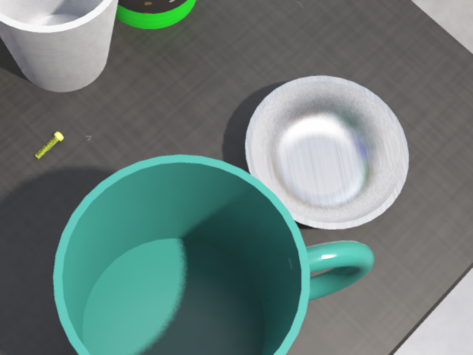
**Tell me which of the spot at x=278, y=216 and the bowl located at x=328, y=151 is more distant from the lens.**
I'd go with the bowl located at x=328, y=151.

**distance camera the bolt located at x=49, y=144**
Its depth is about 16.2 in.

**From this vantage point, how far off is the spot at x=346, y=106?**
It's 16.7 in away.

**For this image, is the mug located at x=191, y=264 less than 8 in away from the camera?**
No.

**need distance the bowl located at x=328, y=151 to the mug located at x=191, y=264**
3.6 in or so.

**What distance is the spot at x=103, y=44 from the camera at?**
Depth: 15.6 in.

